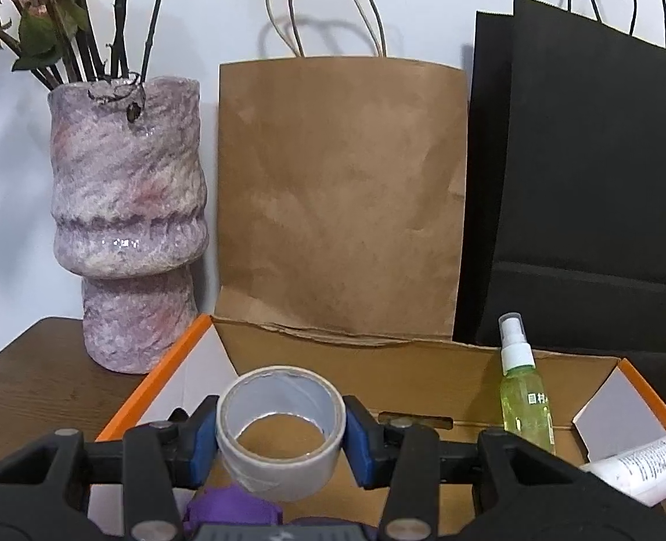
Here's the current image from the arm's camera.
Prompt: Is the spot at <230, 34> less than 7.2 inches away from where the picture was taken? Write 1 for yes and 0 for no.
Response: 0

Prompt: Can you tell how far the spot at <250, 140> is from the camera? Report lengths in inches. Number only.
Response: 13.5

Prompt: Give me the range from the camera to the spot at <262, 48>. Report lengths in inches. Number only.
Response: 14.0

Prompt: Which would the camera see as farther away: the spot at <198, 503> or the spot at <231, 130>?
Response: spot at <231, 130>

Prompt: how far away is the spot at <453, 49> from the spot at <231, 130>
Report lengths in inches. Number only.
Response: 8.4

